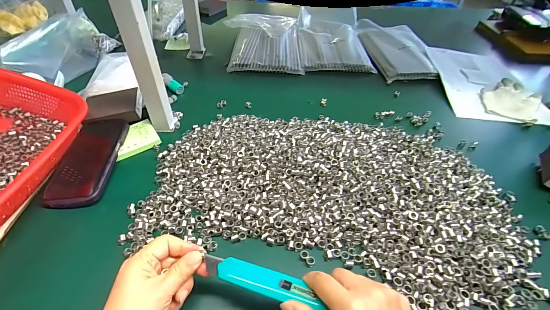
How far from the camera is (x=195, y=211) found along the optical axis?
38.0 cm

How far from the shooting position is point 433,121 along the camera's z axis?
1.802ft

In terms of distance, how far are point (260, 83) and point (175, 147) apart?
28.3cm

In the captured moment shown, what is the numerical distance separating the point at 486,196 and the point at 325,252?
10.49 inches

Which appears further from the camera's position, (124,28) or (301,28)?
(301,28)

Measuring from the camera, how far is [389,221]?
364 millimetres

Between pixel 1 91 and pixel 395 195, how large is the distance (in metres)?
0.66

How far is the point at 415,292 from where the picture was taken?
1.006 ft

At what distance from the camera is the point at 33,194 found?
394 millimetres

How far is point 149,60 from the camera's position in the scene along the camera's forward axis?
419mm

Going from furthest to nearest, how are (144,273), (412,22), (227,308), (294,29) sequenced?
1. (412,22)
2. (294,29)
3. (227,308)
4. (144,273)

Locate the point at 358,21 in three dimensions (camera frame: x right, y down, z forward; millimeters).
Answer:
(266, -425, 887)

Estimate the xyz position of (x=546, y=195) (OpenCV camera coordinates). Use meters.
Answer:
(0.421, 0.064, 0.433)

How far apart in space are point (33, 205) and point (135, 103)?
22.1 cm

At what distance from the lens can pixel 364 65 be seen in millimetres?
695

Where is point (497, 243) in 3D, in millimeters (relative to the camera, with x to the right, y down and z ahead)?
(283, 113, 354)

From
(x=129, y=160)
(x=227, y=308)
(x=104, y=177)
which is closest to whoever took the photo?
(x=227, y=308)

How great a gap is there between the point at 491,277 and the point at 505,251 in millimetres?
56

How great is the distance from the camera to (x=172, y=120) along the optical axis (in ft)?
1.71

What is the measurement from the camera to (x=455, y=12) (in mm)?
1059

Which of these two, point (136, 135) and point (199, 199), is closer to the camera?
point (199, 199)

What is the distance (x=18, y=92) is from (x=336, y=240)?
0.59 m

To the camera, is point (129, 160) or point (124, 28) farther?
point (129, 160)
